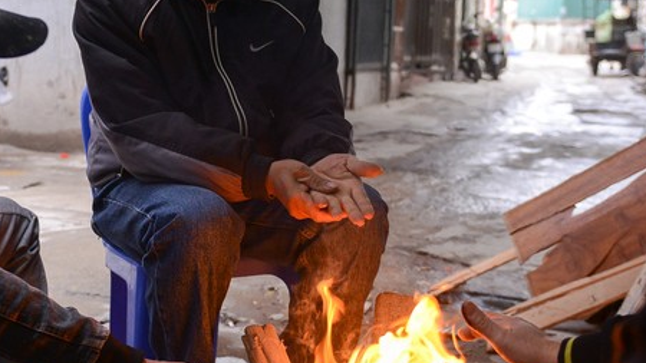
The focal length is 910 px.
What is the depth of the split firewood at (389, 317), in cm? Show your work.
Opposite edges: (387, 291), (377, 341)
Real size ≈ 14.7 cm
Size in the image = sqrt((387 - 377)^2 + (341 - 291)^2) = 51 px
Distance from the camera = focal length * real size / size in the image = 910 * 14.7 / 51 = 262.3 cm
